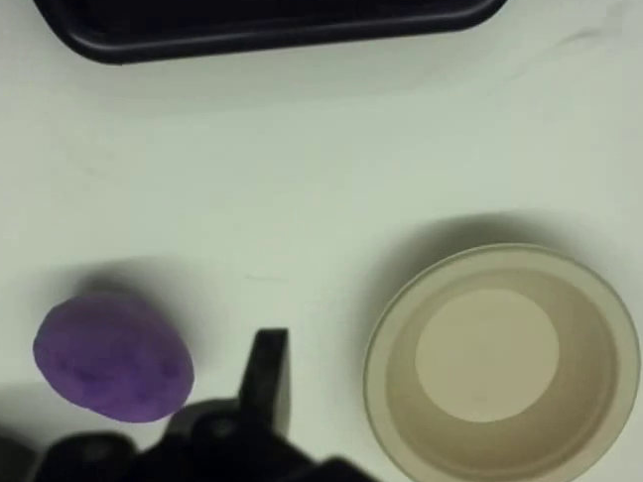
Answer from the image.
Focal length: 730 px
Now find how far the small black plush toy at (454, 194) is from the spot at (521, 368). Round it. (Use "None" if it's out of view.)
None
Where in the image do you see a purple plush toy, and how far from the camera (in cm)? (Use "None" if it's out of view.)
(114, 358), 37 cm
